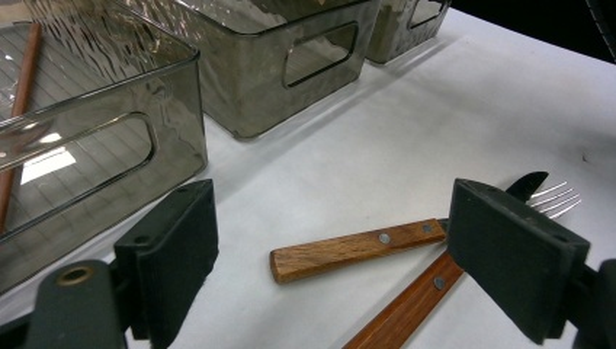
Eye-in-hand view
How far apart are the surface at [201, 117] and the surface at [345, 281] in real space, point to point? Roughly is fine.
Answer:
Straight line: 12 cm.
Need depth of the surface at [304, 293] from the camera. Roughly is fine.
Answer:
Estimated at 16 cm.
In this photo, does the surface at [541, 322] lie less than 9.8 cm from the point the shot was taken from?
Answer:
yep
Depth estimate for the surface at [417, 311], please. Roughly is fine.
Answer:
About 15 cm from the camera.
Can you tell how far the surface at [420, 51] is from the camera? Roughly is fine.
Answer:
I'd estimate 37 cm.
Depth to the surface at [201, 117], please. Roughly is fine.
Answer:
Looks like 17 cm.
